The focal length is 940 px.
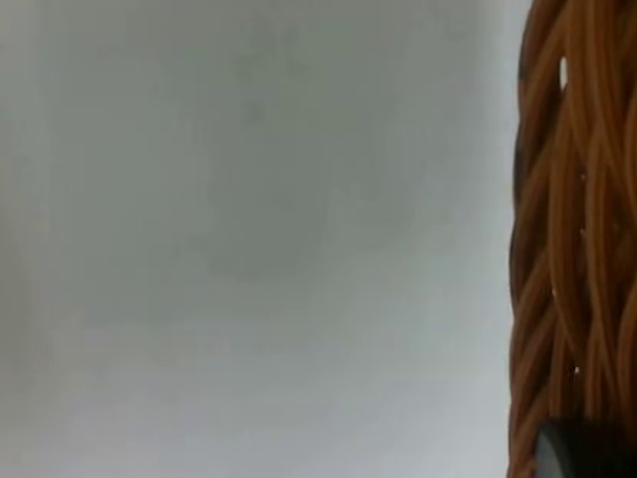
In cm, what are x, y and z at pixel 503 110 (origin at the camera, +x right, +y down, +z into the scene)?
(6.3, -4.4, 32.5)

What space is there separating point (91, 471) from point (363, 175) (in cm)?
11.8

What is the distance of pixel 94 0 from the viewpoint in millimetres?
236

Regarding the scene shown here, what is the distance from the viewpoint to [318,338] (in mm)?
294

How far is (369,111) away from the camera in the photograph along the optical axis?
11.47 inches

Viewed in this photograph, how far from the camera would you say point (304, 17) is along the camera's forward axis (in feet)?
0.893

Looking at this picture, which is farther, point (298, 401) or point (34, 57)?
point (298, 401)

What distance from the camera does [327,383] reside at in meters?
0.299

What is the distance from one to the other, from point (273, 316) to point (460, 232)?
0.252ft

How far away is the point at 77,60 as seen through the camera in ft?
0.772

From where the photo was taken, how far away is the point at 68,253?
24.2 cm

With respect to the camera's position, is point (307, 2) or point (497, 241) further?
point (497, 241)

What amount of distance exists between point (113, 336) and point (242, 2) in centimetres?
9.9

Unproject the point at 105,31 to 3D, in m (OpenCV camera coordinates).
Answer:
(-0.054, -0.053, 0.239)

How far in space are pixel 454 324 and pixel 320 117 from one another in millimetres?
92

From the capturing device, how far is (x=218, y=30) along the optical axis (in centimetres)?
25.7

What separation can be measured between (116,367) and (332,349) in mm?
73

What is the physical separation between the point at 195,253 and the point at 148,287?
0.054ft

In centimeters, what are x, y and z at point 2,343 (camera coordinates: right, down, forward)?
(-8.0, 2.6, 23.6)

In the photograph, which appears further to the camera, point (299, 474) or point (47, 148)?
point (299, 474)

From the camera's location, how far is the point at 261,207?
10.79 inches
